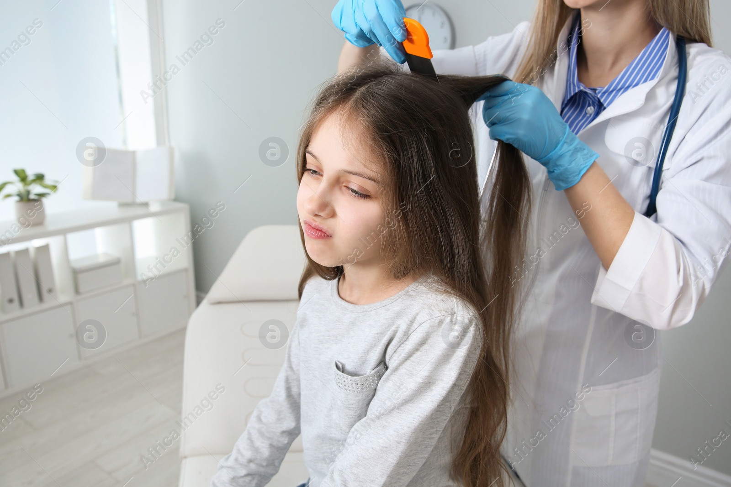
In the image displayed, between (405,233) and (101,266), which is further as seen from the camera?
(101,266)

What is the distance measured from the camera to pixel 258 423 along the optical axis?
0.90 m

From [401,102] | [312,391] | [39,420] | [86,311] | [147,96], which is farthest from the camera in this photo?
[147,96]

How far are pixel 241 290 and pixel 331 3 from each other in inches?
50.4

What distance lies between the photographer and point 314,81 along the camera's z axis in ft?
7.04

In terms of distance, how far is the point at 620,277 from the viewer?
2.42 feet

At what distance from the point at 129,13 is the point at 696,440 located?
3.29m

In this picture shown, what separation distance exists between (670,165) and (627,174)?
0.23 ft

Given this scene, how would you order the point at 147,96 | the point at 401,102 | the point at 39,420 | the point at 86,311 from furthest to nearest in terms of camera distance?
the point at 147,96 > the point at 86,311 > the point at 39,420 > the point at 401,102

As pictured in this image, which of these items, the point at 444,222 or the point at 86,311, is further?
the point at 86,311

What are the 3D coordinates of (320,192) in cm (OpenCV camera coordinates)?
(-6, -7, 67)

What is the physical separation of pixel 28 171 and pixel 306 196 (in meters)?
2.21

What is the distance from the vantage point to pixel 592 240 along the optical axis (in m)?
0.76

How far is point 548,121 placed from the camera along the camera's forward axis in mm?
762

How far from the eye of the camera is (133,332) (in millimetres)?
2516

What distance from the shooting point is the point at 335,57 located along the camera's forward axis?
6.75 ft

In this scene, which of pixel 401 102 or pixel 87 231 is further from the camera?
pixel 87 231

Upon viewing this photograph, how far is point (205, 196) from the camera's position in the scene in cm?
277

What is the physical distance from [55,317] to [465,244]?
220cm

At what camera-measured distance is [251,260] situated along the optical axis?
1840 millimetres

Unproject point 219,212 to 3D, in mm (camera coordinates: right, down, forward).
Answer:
(-853, -185, 2734)

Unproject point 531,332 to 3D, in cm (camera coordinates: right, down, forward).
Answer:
(33, 18, 93)

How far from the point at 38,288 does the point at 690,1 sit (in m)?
2.54
